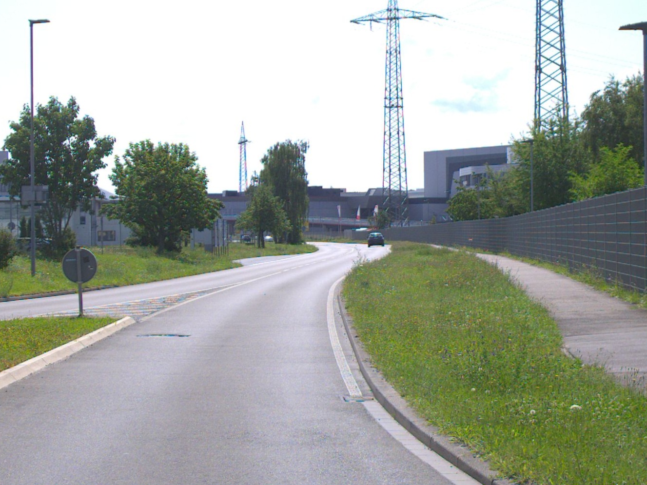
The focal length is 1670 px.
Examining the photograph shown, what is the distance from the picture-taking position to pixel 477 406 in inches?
508

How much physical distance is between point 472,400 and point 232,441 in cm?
206

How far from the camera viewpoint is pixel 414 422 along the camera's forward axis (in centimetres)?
1349

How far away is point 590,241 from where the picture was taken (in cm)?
4620

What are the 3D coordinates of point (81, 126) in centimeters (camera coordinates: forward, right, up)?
(6613, -959, 457)

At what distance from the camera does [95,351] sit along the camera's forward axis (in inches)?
846

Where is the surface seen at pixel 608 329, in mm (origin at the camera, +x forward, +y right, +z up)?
(23664, 4025, -1225)

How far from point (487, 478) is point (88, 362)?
1023 cm

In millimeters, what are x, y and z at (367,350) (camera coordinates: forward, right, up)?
(21713, 571, -1392)

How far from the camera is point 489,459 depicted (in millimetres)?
10724

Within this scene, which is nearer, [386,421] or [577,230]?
[386,421]

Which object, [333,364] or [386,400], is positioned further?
[333,364]

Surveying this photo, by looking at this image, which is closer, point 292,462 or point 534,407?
point 292,462

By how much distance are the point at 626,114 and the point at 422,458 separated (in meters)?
69.8

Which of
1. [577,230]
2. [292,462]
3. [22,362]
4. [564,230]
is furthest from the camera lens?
[564,230]

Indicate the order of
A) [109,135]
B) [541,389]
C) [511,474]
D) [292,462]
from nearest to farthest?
[511,474] → [292,462] → [541,389] → [109,135]

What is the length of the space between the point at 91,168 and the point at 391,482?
188 ft

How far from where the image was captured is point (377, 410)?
48.7ft

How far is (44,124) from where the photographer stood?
66598mm

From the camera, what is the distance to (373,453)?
38.8 ft

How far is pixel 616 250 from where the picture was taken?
38.4 metres

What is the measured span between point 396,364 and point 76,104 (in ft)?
166

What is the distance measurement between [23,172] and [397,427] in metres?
54.7
